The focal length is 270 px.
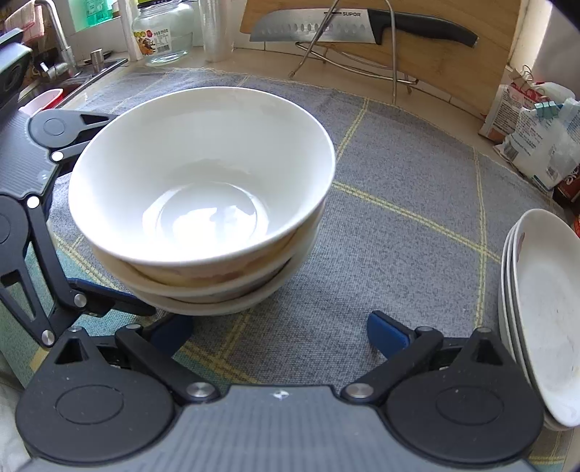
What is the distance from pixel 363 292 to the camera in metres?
0.159

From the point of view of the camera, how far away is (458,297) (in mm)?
157

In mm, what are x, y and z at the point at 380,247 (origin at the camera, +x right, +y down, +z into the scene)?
(69, -1, 177)

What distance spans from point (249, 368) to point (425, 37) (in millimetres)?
360

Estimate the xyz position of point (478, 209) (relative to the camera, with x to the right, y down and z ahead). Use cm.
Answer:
(18.5, -3.6, 20.0)

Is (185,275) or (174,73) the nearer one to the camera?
(185,275)

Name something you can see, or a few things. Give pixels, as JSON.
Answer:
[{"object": "plates", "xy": [544, 316]}]

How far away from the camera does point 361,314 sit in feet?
0.498

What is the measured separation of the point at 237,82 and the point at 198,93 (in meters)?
0.211

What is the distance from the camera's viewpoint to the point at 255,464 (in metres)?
0.033

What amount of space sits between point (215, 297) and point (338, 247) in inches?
4.12

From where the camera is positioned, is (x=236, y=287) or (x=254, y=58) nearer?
(x=236, y=287)

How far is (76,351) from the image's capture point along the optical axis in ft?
0.212

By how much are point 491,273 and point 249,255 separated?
0.656ft

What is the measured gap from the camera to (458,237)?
0.183 metres

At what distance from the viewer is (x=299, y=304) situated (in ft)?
0.507

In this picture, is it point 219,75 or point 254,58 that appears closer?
point 219,75

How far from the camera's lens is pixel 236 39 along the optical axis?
37.6 cm
